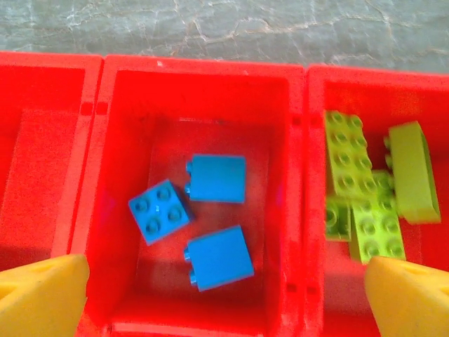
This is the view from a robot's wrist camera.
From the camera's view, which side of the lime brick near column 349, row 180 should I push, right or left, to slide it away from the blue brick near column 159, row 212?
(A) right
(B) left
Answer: (B) left
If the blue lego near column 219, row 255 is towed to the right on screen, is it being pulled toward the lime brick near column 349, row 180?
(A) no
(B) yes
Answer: (B) yes
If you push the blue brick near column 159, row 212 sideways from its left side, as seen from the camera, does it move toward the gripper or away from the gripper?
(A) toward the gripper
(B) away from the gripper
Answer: (A) toward the gripper
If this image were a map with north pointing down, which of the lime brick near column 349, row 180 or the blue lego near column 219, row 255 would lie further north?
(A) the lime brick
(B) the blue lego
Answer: (B) the blue lego
